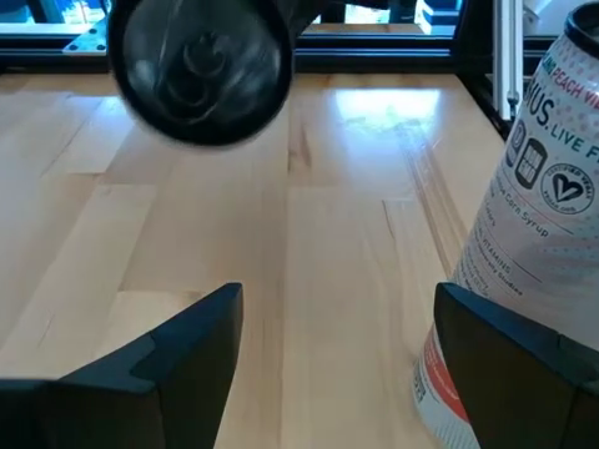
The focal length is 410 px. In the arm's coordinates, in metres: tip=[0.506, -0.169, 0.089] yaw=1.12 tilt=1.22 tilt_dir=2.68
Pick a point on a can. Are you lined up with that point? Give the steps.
Can: at (579, 255)
Going straight down, the gripper lands at: (317, 440)
Offset right in the image ≈ 0.050 m
Offset up in the image ≈ -0.009 m (measured parallel to the ground, though from here the point appears above the landing spot)
Image right, in the arm's axes = (cos(yaw), sin(yaw)) = (cos(1.12), sin(1.12)) = (0.436, 0.900)
Image up, in the arm's axes = (-sin(yaw), cos(yaw)) = (-0.900, 0.436)
Move = offset right * image right + offset up * image up = 0.050 * (0.436, 0.900) + (-0.009) * (-0.900, 0.436) = (0.030, 0.041) m
Goal = tip + move = (0.506, -0.169) + (0.030, 0.041) = (0.536, -0.128) m
Distance to move = sqrt(0.030^2 + 0.041^2) = 0.051 m
Lined up (within 0.02 m)? 0.051 >= 0.02, so no
